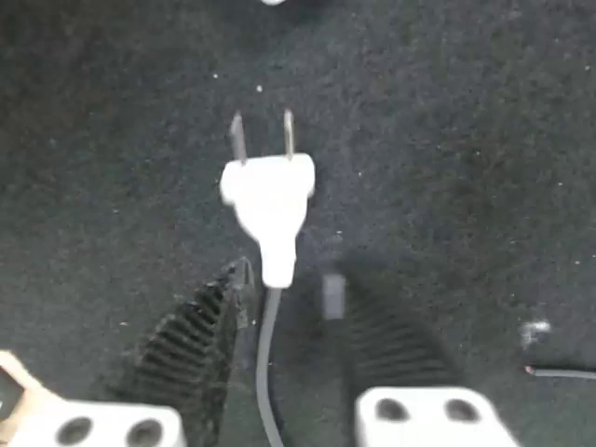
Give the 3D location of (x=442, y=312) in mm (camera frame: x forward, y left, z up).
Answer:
(149, -53, -33)

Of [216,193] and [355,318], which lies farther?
[216,193]

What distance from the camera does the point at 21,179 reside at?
0.383ft

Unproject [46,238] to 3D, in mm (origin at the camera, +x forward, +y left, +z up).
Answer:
(124, 72, -6)

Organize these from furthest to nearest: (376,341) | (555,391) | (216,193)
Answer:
(555,391) → (216,193) → (376,341)

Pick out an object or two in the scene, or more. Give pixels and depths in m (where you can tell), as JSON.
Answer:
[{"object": "plug", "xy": [268, 191], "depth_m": 0.119}, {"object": "cord", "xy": [265, 373]}]

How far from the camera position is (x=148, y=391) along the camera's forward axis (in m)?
0.081

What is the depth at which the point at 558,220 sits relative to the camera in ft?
0.459

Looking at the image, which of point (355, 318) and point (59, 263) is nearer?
point (355, 318)

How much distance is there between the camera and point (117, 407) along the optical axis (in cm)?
7.4

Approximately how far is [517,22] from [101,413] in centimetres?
13.4

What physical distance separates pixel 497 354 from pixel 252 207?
110 mm

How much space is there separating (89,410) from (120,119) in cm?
7.3

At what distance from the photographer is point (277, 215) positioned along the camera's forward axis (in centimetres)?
12.1

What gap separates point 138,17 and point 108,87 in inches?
0.75

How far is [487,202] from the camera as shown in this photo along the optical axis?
0.135 meters

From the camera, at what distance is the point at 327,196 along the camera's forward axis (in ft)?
0.420

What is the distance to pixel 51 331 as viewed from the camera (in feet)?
0.442
